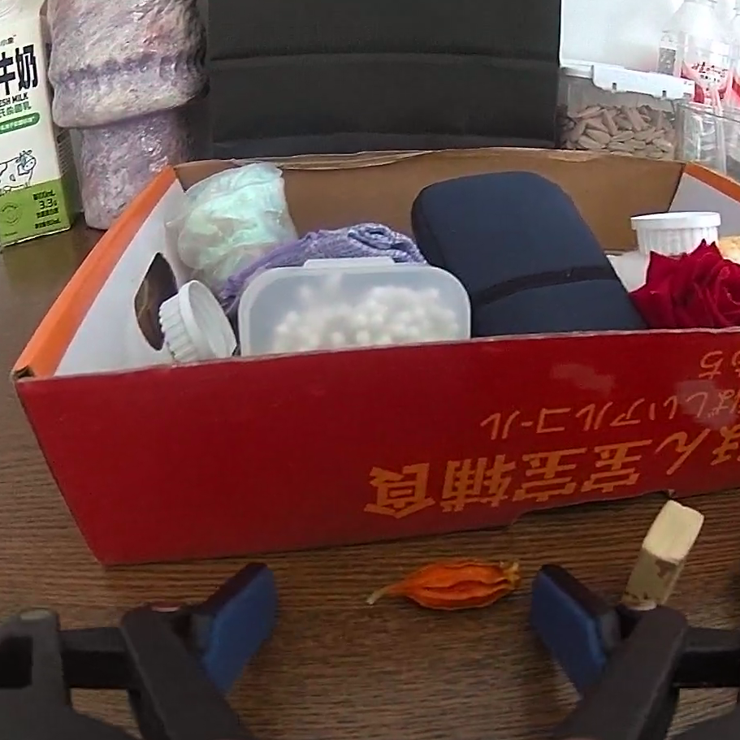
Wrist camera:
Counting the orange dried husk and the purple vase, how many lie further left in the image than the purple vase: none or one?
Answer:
none
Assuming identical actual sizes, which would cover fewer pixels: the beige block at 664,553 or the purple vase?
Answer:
the purple vase
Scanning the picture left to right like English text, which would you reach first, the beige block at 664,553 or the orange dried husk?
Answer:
the orange dried husk
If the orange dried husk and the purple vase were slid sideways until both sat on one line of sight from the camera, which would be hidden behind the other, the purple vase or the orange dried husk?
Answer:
the purple vase
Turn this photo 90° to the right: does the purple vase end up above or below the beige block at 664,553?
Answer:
above
